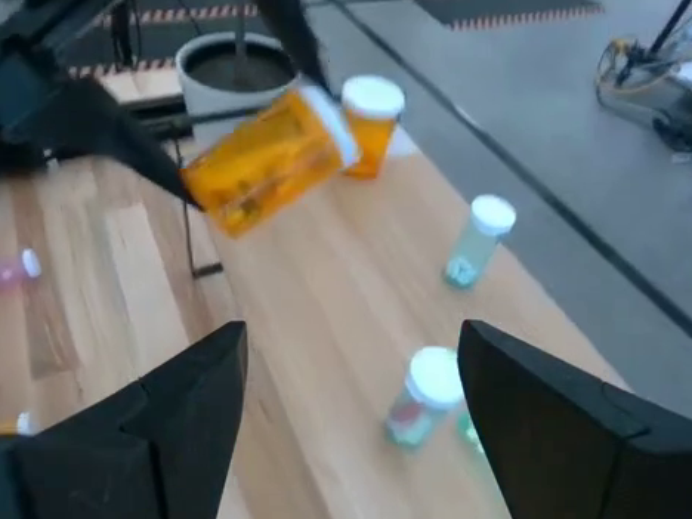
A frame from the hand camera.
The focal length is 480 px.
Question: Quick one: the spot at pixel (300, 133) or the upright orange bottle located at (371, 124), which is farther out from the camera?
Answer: The farther one is the upright orange bottle located at (371, 124).

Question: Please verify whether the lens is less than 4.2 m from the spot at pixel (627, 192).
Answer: yep

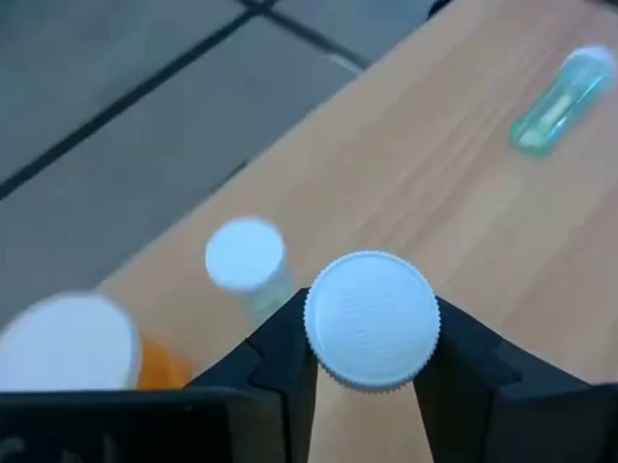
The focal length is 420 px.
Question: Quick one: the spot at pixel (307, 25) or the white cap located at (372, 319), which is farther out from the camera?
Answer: The farther one is the spot at pixel (307, 25).

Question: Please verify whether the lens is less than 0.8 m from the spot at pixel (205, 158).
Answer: nope

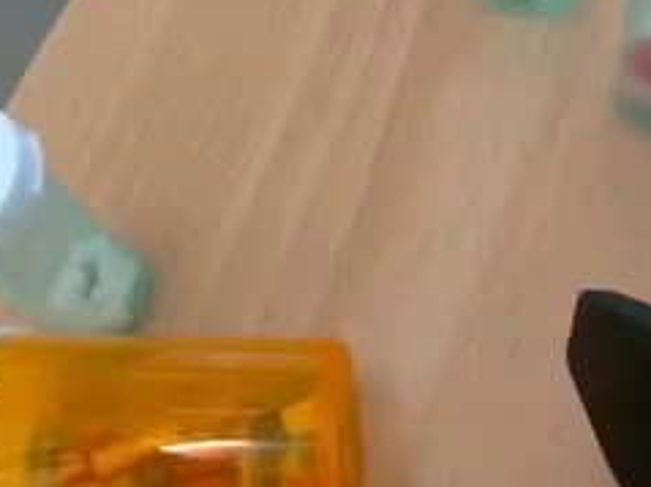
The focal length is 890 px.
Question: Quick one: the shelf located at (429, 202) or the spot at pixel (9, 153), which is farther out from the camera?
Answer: The farther one is the shelf located at (429, 202).

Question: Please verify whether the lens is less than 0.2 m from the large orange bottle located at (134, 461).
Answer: yep

